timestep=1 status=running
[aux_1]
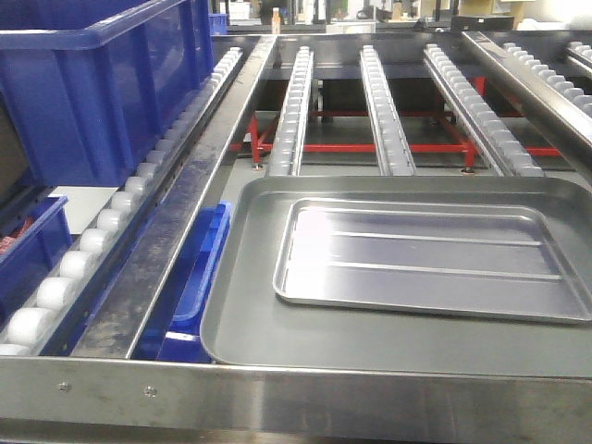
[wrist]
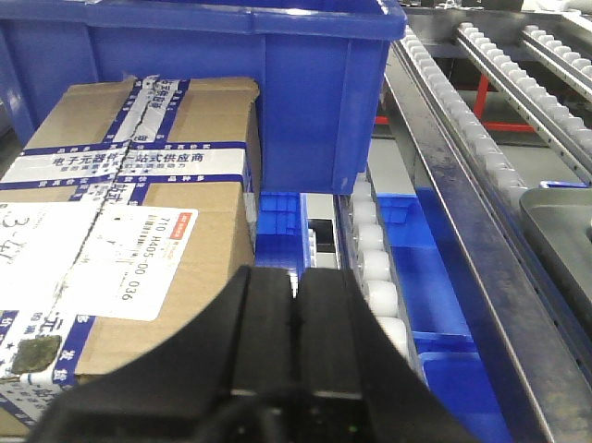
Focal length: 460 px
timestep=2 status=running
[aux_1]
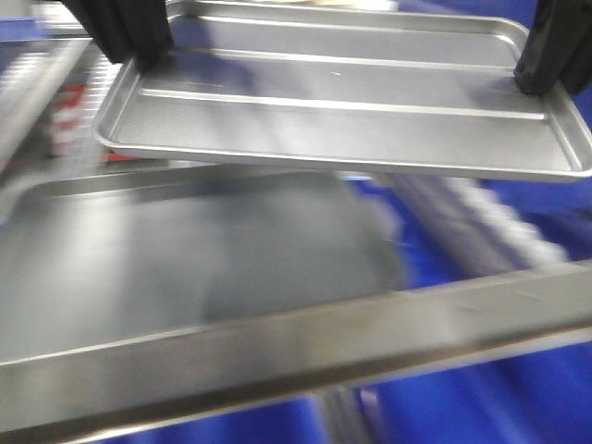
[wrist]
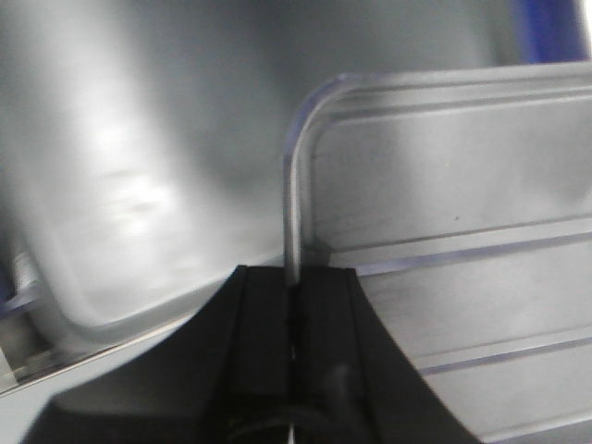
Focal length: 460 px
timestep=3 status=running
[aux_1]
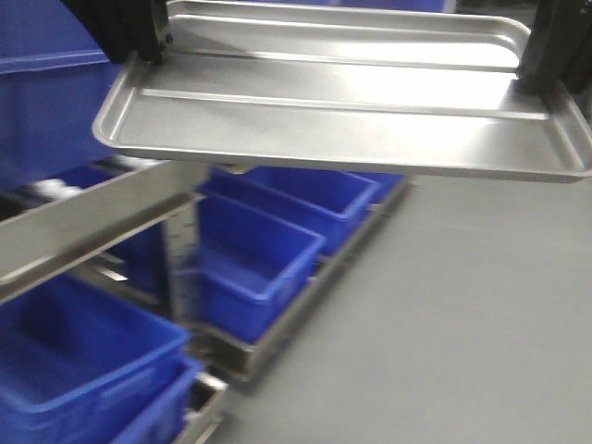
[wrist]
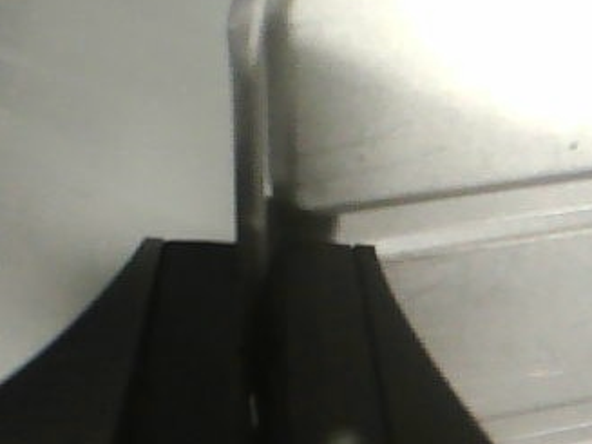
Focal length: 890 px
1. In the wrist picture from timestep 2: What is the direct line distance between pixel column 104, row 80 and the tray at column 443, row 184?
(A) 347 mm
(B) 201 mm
B
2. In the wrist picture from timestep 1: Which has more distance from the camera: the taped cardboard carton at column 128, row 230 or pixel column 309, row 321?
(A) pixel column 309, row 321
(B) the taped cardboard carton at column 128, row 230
B
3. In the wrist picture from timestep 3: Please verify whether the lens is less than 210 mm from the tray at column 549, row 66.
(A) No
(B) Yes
B
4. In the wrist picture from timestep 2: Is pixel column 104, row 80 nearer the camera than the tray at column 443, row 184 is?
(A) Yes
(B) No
B
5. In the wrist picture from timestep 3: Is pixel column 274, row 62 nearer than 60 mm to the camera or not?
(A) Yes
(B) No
B
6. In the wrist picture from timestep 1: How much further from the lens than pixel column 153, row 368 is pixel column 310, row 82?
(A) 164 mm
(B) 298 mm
B
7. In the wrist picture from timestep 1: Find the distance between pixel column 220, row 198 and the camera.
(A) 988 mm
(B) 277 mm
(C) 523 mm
B
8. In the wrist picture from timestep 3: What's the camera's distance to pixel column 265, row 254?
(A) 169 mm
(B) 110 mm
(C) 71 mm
B
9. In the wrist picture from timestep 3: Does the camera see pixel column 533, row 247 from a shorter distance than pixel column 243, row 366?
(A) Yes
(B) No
B
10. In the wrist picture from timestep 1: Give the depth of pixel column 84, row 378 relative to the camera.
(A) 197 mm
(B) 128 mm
A
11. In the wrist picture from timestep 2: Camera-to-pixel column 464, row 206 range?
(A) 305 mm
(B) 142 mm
B
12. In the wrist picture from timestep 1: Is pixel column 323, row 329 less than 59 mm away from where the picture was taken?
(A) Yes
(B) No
B
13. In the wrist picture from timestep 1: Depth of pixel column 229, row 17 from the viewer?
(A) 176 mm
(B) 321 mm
B
